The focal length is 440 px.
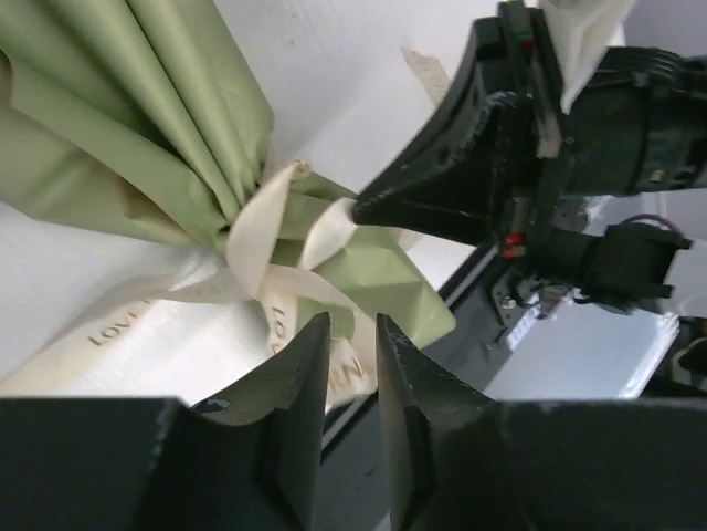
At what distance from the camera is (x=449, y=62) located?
374mm

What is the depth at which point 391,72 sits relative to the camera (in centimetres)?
34.1

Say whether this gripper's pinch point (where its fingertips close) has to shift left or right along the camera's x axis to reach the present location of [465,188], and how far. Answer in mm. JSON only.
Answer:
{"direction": "right", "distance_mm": 54}

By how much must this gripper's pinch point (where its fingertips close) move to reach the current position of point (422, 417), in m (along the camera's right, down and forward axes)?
(0.012, 0.005, -0.084)

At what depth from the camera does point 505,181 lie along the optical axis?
193 mm

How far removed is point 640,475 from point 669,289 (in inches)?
17.35

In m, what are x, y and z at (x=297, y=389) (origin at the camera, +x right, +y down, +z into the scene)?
(-0.012, 0.024, 0.088)

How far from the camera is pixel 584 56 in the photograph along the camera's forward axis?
0.147m

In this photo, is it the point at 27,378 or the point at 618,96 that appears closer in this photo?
the point at 618,96

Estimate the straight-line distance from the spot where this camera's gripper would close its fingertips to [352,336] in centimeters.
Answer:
16.2

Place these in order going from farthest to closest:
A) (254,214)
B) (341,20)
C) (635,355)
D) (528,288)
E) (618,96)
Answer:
(635,355)
(528,288)
(341,20)
(254,214)
(618,96)

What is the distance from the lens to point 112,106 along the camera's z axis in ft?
0.684

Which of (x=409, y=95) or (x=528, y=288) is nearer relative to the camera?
(x=409, y=95)

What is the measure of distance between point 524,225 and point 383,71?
7.72 inches

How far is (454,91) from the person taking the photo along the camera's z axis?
7.79 inches

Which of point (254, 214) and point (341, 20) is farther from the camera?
point (341, 20)

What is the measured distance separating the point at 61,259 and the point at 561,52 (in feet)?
0.869

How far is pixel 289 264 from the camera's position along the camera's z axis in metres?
0.271

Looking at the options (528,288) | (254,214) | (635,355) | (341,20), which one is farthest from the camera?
(635,355)

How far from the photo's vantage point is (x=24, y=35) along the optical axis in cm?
18.1

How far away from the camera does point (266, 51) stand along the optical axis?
0.917ft

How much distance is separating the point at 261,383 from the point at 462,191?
15.7 cm

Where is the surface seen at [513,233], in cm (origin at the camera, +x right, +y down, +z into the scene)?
(7.7, -1.9, 21.2)

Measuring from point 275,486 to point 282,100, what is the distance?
0.900 ft

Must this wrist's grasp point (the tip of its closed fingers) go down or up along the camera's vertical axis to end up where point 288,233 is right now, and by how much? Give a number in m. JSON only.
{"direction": "up", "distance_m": 0.039}

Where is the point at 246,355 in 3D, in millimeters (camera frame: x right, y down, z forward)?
(-82, 62, 325)

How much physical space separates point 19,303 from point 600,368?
30.83 inches
